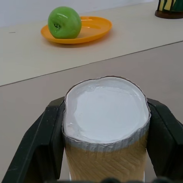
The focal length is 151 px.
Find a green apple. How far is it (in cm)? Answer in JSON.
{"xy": [64, 22], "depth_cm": 32.9}
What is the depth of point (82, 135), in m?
0.070
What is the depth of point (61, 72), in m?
0.264
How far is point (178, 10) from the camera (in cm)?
45.4
